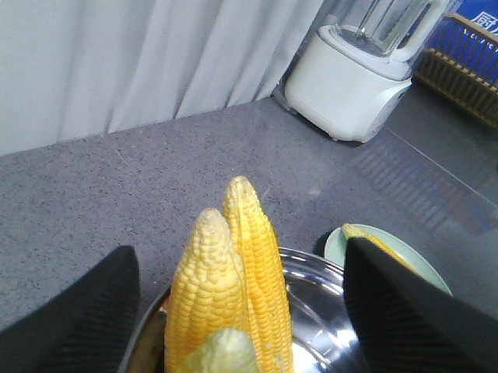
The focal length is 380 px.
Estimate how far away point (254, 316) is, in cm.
24.5
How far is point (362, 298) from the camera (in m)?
0.104
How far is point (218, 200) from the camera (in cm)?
52.3
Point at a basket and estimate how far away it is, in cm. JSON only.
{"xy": [459, 64], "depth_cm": 111.5}
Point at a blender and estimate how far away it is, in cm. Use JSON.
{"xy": [350, 79], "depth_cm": 69.5}
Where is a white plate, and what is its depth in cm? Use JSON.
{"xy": [334, 252], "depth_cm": 51.9}
